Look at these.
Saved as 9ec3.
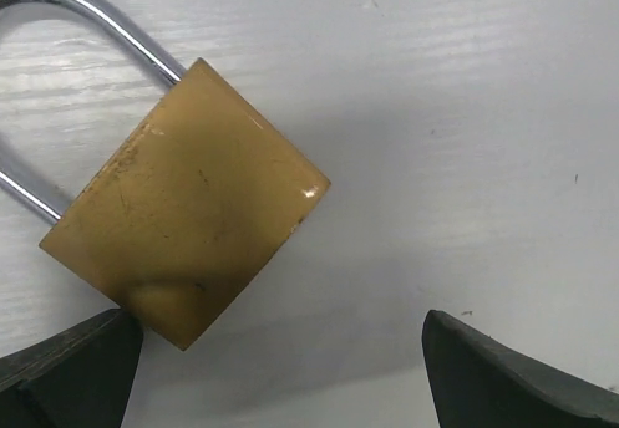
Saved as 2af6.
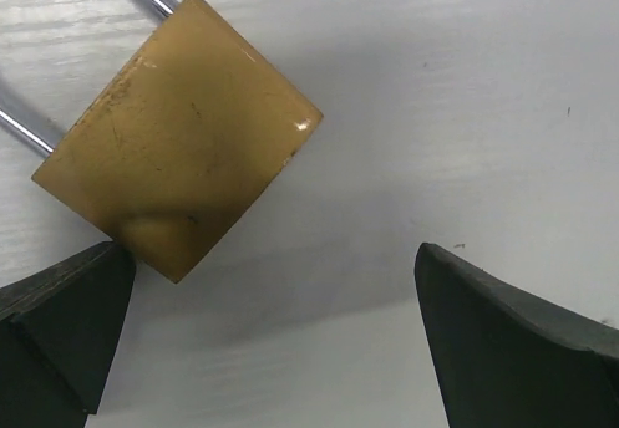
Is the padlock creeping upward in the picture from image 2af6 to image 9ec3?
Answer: no
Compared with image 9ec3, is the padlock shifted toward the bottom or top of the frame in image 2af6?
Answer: top
